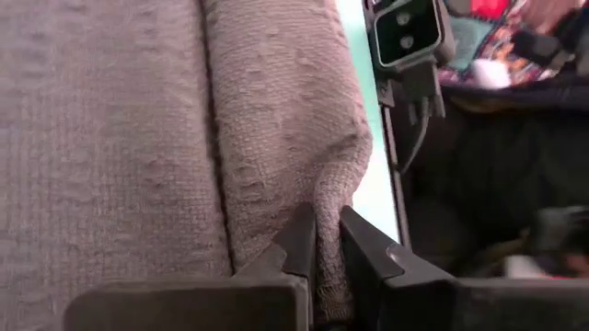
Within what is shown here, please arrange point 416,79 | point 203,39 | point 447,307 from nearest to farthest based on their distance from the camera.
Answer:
1. point 447,307
2. point 203,39
3. point 416,79

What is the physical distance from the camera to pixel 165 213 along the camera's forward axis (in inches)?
4.17

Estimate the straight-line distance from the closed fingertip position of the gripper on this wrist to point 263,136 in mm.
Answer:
41

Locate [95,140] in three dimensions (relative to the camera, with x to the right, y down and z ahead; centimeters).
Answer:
(-7.0, -1.0, 10.3)

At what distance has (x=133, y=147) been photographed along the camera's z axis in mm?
108

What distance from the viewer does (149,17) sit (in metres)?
0.12

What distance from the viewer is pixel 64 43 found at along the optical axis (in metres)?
0.10

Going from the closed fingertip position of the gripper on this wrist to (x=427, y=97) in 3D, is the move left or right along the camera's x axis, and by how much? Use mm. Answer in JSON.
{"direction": "right", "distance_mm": 81}

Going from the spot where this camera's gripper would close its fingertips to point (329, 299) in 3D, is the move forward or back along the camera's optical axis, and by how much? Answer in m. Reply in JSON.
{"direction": "back", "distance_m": 0.028}

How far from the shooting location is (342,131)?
11.8 centimetres

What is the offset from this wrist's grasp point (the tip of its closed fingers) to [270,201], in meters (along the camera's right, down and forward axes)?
(-0.020, -0.007, 0.004)

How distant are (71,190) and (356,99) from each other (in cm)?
10.8

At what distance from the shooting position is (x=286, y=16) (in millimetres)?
133

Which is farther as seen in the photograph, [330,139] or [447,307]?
[330,139]

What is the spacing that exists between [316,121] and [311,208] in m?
0.04

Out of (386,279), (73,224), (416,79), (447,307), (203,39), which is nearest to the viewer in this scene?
(447,307)

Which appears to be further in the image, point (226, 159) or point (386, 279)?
point (226, 159)

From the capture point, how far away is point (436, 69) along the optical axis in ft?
0.68

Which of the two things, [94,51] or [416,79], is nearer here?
[94,51]

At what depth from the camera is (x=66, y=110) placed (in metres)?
0.10

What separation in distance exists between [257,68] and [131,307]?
0.11m

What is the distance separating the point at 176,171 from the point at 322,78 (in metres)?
0.07

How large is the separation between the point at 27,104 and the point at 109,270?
0.196ft

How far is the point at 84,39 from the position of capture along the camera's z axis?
0.349ft

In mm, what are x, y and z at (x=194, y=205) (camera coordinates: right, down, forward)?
(-38, 14, 112)

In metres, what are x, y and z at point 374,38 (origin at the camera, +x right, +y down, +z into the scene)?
(0.058, -0.099, 0.225)

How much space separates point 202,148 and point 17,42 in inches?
2.66
